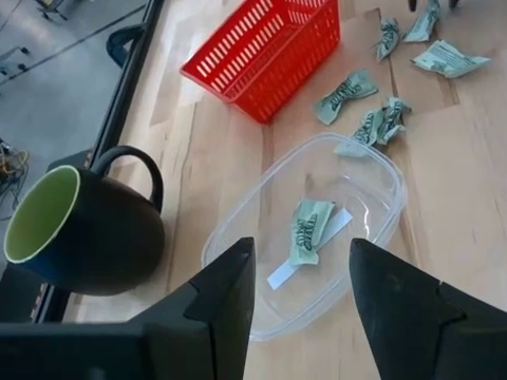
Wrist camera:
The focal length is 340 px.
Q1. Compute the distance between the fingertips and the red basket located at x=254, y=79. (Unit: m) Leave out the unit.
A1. 0.232

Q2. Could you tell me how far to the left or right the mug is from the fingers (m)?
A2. 0.151 to the left

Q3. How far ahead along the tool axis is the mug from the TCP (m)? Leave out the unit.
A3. 0.133

